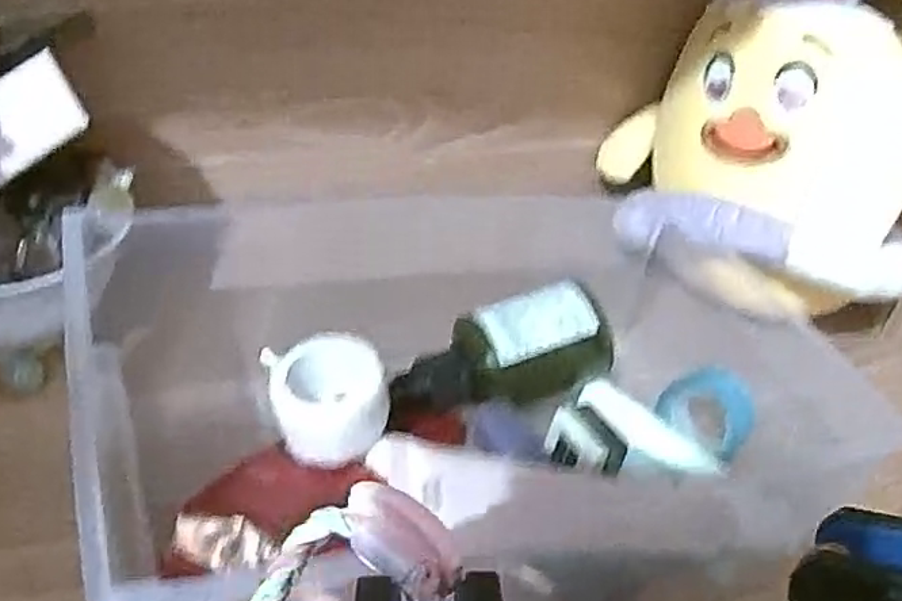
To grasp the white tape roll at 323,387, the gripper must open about 3.8 centimetres.
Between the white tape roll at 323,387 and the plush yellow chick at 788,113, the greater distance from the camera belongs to the plush yellow chick.
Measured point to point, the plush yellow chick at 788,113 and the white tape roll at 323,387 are 26.1 centimetres apart.
